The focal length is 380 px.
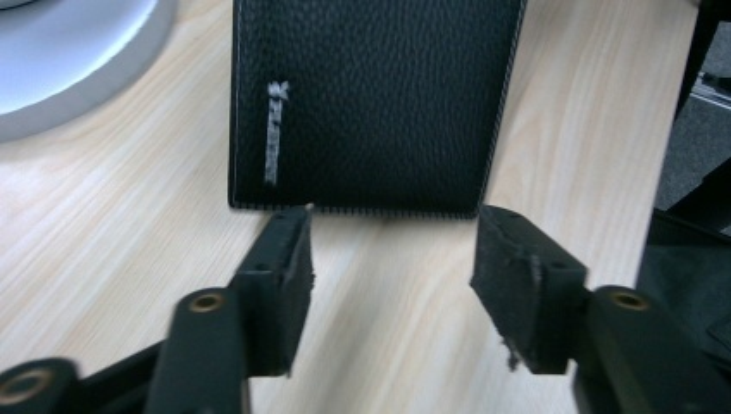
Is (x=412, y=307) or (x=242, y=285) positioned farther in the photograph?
(x=412, y=307)

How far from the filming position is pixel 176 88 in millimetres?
182

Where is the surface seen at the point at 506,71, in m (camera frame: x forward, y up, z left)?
(0.142, 0.052, -0.053)

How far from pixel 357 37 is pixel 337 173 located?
49 mm

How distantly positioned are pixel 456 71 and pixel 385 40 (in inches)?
1.13

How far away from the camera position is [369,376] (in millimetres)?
139

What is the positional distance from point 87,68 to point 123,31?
25mm

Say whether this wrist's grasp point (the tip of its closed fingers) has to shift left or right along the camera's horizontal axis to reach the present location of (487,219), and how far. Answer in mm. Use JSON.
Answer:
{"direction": "right", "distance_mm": 21}

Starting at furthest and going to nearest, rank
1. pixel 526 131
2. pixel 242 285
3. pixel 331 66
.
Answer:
pixel 526 131 → pixel 331 66 → pixel 242 285

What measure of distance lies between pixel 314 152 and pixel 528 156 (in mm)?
104

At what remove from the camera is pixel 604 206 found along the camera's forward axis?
17.0 cm

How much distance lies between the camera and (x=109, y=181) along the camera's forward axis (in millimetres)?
162

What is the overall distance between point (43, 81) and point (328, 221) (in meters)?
0.14

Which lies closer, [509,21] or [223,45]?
[509,21]

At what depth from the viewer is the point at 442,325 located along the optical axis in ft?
0.48

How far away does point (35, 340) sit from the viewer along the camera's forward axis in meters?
0.14

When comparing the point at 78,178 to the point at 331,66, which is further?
the point at 78,178

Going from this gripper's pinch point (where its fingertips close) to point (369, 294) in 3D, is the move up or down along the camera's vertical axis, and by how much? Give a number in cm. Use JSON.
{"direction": "down", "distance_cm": 2.7}

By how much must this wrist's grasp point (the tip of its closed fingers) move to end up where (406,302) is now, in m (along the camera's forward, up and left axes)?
(0.036, -0.031, -0.006)

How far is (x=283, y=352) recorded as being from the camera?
0.08m

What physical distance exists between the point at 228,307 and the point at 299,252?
0.078 feet

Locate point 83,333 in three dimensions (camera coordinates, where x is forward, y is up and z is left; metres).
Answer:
(0.139, -0.047, 0.106)

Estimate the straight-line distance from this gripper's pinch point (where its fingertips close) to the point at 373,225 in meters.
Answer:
0.05

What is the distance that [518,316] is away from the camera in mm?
78

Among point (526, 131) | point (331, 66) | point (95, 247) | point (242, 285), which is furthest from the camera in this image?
point (526, 131)

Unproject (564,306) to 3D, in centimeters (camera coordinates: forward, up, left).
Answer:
(7.0, -1.9, -3.7)

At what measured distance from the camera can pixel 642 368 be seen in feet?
0.17
